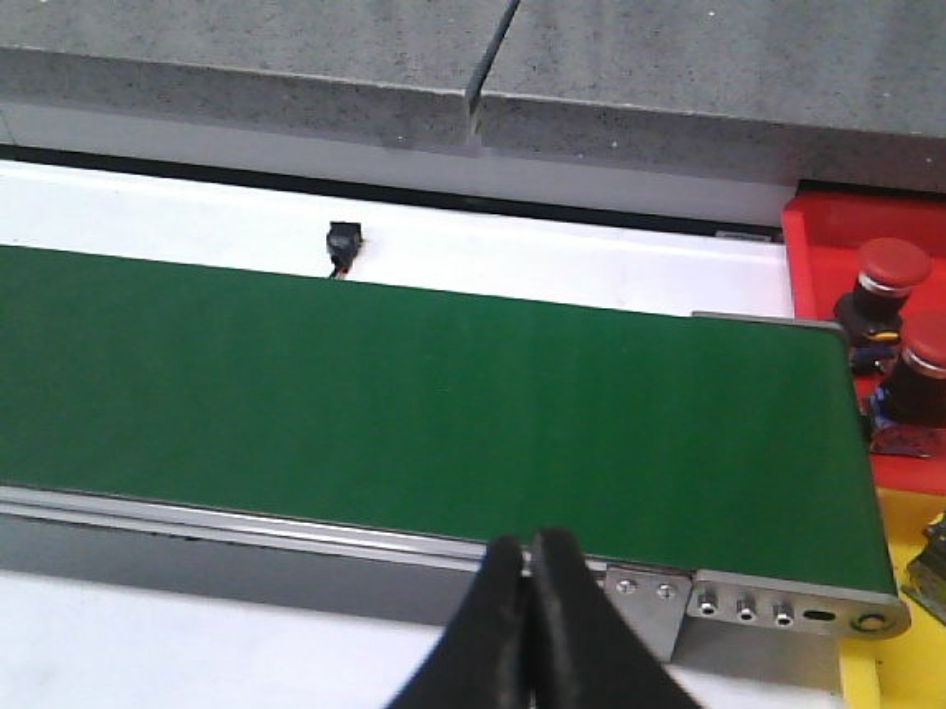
Set the gripper width for the red button seen at column 892, row 262: how wide is it? A rough figure will do. Spell it out.
thirty-six millimetres
Depth-wise, which is further back, the yellow tray or the red button seen at column 892, row 262?
the red button
